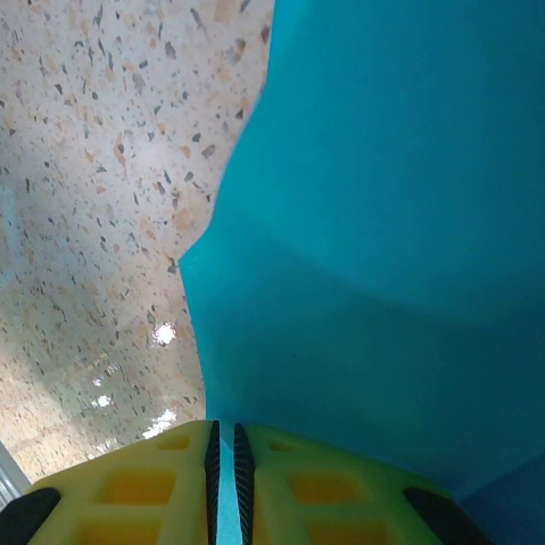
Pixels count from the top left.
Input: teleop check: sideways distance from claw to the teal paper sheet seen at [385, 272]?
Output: 2.0 centimeters to the right.
